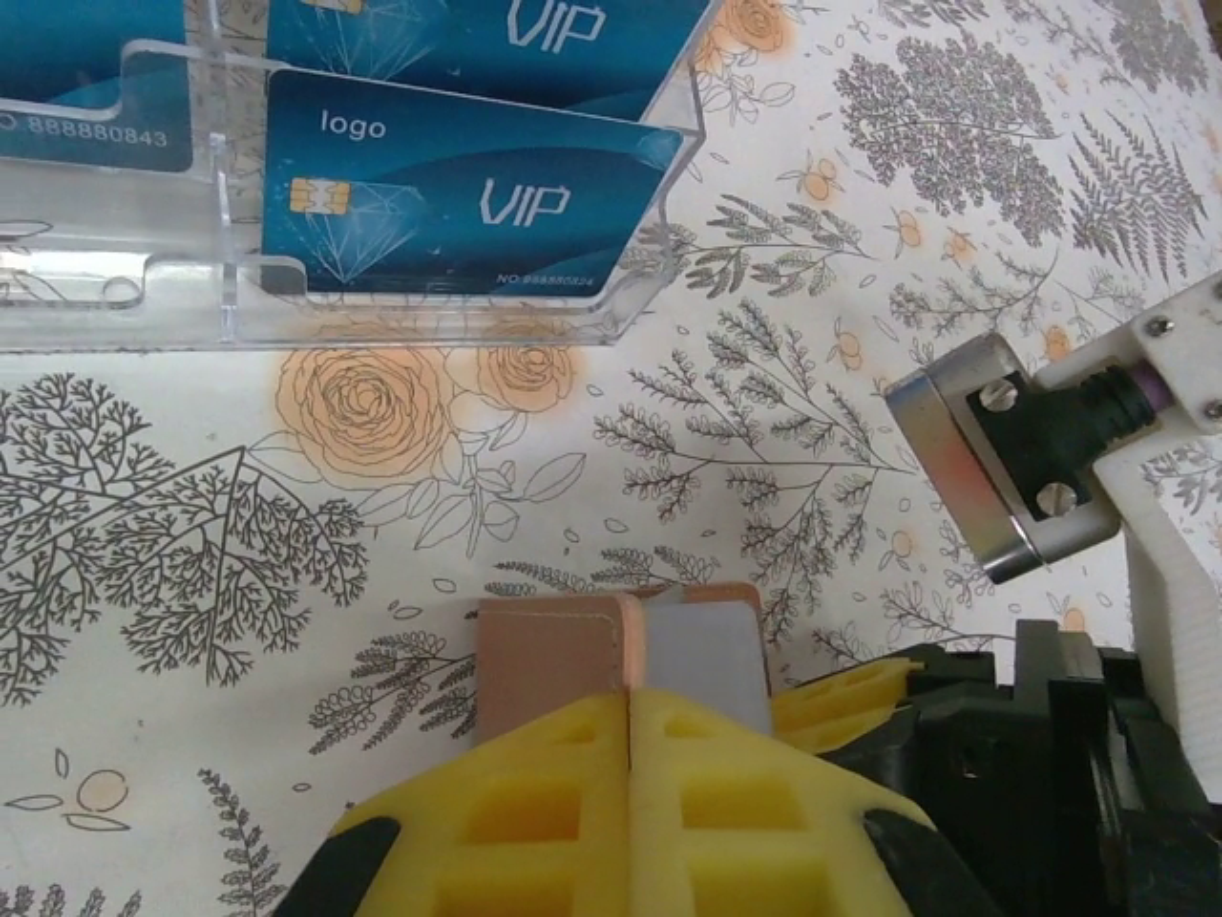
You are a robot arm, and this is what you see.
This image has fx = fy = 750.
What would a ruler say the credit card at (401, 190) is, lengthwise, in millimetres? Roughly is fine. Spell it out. Eighty-five millimetres
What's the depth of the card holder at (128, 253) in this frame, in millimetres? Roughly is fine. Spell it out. One hundred fifty-four millimetres
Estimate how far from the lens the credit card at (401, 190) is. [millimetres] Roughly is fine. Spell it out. One hundred fifty-two millimetres
